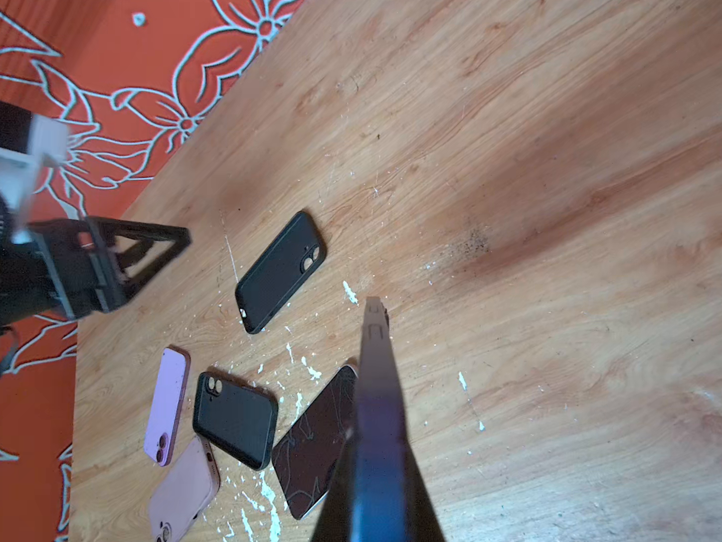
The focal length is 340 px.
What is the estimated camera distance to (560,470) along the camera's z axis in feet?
0.738

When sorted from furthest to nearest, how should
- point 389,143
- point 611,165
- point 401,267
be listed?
point 389,143, point 401,267, point 611,165

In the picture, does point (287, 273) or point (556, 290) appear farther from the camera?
point (287, 273)

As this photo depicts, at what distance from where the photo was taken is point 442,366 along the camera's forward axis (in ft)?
0.933

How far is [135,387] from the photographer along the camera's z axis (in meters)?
0.593

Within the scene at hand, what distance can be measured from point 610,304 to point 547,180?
3.83 inches

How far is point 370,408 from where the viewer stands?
0.074m

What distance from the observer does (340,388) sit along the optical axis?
1.098ft

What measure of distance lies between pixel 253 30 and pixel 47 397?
802 millimetres

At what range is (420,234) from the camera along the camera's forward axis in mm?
316

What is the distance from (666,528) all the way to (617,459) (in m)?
0.036

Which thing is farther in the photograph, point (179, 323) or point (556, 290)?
point (179, 323)

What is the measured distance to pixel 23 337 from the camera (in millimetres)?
760

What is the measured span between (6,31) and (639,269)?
0.766 m

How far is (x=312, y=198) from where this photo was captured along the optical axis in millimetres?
411

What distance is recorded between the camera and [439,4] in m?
0.343

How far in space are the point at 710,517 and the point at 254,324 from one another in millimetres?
419

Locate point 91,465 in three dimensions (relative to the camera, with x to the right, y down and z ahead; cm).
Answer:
(-48.5, 32.8, 64.2)

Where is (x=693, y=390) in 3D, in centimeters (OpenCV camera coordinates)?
(19.7, 6.6, 19.2)

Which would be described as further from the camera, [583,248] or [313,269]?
[313,269]

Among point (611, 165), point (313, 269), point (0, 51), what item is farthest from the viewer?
point (0, 51)

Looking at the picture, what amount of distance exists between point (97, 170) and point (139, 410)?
0.441m

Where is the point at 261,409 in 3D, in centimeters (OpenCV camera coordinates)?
(-11.4, 14.8, 39.9)
